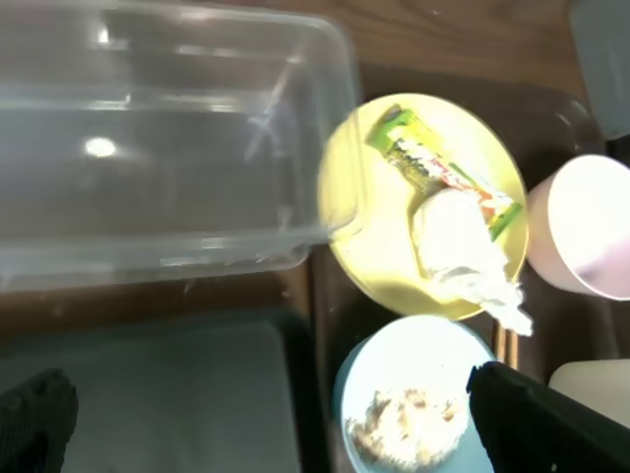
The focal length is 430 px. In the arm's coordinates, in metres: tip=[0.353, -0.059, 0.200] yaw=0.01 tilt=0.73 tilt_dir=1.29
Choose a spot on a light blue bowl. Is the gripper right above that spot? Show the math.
Light blue bowl: pixel (420, 340)
Where the gripper would land: (189, 356)
Offset right in the image ≈ 0.159 m
Offset up in the image ≈ 0.010 m
Image right, in the arm's axes = (cos(yaw), sin(yaw)) = (cos(0.01), sin(0.01)) = (1.000, 0.010)
Image up, in the arm's axes = (-sin(yaw), cos(yaw)) = (-0.010, 1.000)
Move = offset right × image right + offset up × image up = 0.159 × (1.000, 0.010) + 0.010 × (-0.010, 1.000) = (0.159, 0.012) m
Goal = tip + move = (0.353, -0.059) + (0.159, 0.012) = (0.512, -0.047) m
Length of the move = √(0.159² + 0.012²) = 0.159 m
Lined up (within 0.02 m)? 0.159 ≥ 0.02, so no
